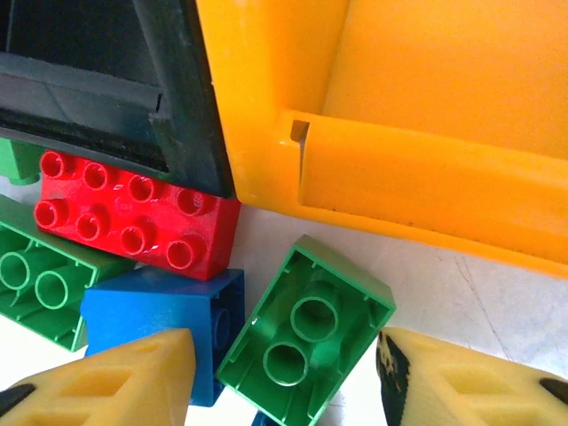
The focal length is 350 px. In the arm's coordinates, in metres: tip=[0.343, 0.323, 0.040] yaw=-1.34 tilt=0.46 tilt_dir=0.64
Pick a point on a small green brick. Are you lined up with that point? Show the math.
Small green brick: pixel (306, 333)
Spot straight below the gripper: (288, 339)
Offset right in the picture ≈ 0.004 m
Offset up in the picture ≈ 0.001 m
Picture right, in the arm's axes = (cos(yaw), sin(yaw)) = (cos(-1.34), sin(-1.34)) = (0.229, -0.973)
Picture up, in the arm's axes = (-sin(yaw), cos(yaw)) = (0.973, 0.229)
Move = offset right * picture right + offset up * picture up = 0.004 * (0.229, -0.973) + 0.001 * (0.973, 0.229) = (0.002, -0.004) m
Goal = tip + move = (0.343, 0.323) + (0.002, -0.004) = (0.345, 0.319) m
Length of the move = sqrt(0.002^2 + (-0.004)^2) = 0.004 m
Lined up (within 0.02 m)? 0.004 < 0.02, so yes
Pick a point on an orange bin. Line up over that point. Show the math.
Orange bin: pixel (417, 177)
Spot straight below the gripper: (288, 339)
Offset right in the picture ≈ 0.029 m
Offset up in the picture ≈ 0.043 m
Picture right, in the arm's axes = (cos(yaw), sin(yaw)) = (cos(-1.34), sin(-1.34)) = (0.229, -0.973)
Picture up, in the arm's axes = (-sin(yaw), cos(yaw)) = (0.973, 0.229)
Move = offset right * picture right + offset up * picture up = 0.029 * (0.229, -0.973) + 0.043 * (0.973, 0.229) = (0.048, -0.018) m
Goal = tip + move = (0.343, 0.323) + (0.048, -0.018) = (0.391, 0.305) m
Length of the move = sqrt(0.048^2 + (-0.018)^2) = 0.051 m
Lined up before the move (within 0.02 m)? 0.051 >= 0.02, so no
